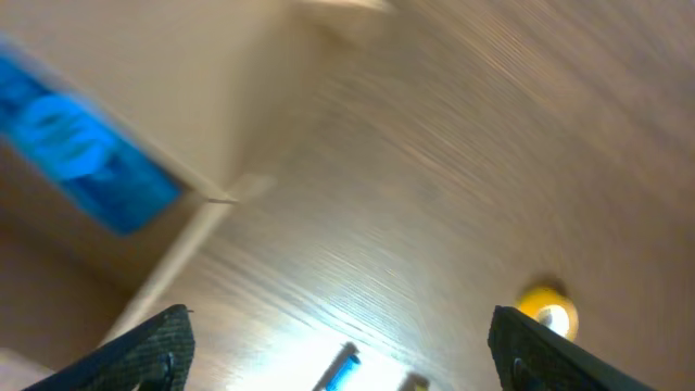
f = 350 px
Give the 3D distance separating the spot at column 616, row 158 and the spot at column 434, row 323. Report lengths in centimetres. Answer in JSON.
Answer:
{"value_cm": 22.6}
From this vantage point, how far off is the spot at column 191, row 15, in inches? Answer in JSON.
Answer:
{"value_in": 8.3}
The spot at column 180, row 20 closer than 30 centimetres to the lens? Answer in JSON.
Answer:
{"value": true}
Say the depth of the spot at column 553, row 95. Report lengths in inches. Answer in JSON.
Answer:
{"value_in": 11.9}
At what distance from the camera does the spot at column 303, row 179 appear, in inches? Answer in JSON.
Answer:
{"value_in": 11.2}
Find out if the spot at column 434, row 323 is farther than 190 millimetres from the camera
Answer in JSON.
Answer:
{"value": true}
